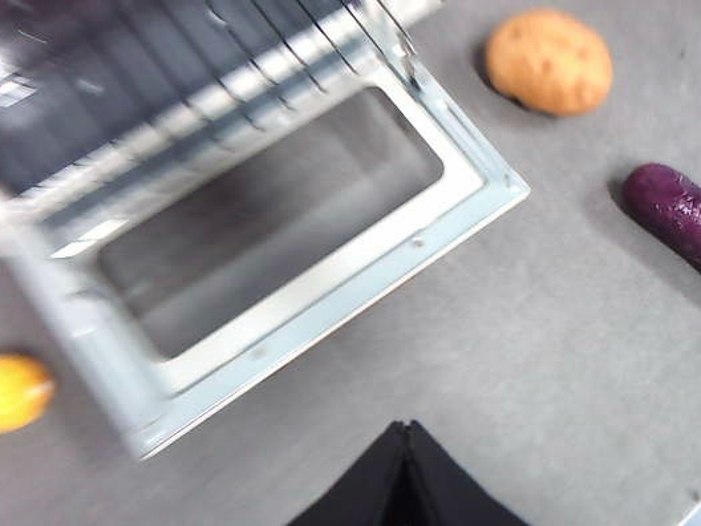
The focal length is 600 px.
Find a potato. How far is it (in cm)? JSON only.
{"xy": [548, 60], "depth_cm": 41.9}
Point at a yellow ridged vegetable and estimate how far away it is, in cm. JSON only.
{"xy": [12, 388], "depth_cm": 35.8}
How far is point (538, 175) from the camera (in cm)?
45.9
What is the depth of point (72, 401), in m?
0.398
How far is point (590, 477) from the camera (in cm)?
41.2
